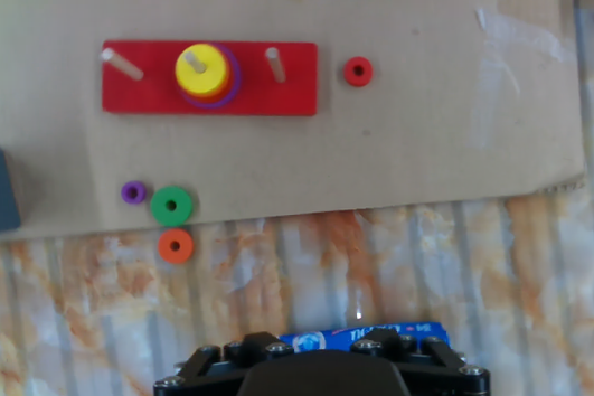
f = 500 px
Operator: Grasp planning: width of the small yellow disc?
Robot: 0.040 meters.
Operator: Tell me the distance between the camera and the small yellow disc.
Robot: 0.389 meters.
